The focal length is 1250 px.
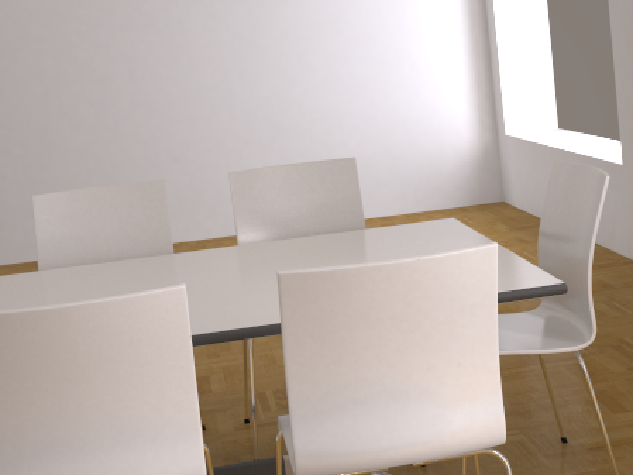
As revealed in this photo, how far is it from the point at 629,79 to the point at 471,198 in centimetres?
293

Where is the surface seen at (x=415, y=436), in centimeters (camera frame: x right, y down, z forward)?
(21, 43, 275)

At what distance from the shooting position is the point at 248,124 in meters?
8.97

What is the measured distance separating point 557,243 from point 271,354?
211 cm

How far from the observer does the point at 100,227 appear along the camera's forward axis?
456cm

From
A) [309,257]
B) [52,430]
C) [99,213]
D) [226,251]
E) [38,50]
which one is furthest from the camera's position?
[38,50]

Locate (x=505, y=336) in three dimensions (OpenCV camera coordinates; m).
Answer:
(0.55, 0.29, 3.68)

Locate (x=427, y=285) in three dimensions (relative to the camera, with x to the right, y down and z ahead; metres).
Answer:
(0.23, 0.10, 2.64)

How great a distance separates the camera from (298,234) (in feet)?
15.2

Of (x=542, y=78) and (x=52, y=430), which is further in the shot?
(x=542, y=78)

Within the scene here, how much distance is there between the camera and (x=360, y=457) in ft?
8.99

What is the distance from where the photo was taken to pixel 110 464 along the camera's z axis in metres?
2.68

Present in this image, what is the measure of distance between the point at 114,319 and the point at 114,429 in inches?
10.1

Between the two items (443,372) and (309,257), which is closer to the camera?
(443,372)

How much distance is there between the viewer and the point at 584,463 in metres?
3.91

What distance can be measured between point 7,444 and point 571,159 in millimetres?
5444

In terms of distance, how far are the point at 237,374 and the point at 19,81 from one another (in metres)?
4.10

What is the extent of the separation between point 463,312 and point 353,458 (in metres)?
0.39

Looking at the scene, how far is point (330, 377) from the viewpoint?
2.71 meters

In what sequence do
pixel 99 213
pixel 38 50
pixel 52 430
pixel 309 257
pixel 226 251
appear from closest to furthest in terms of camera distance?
1. pixel 52 430
2. pixel 309 257
3. pixel 226 251
4. pixel 99 213
5. pixel 38 50

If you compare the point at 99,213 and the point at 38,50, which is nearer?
the point at 99,213

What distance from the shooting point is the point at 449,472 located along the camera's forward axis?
13.0 feet

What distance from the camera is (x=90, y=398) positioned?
2637mm
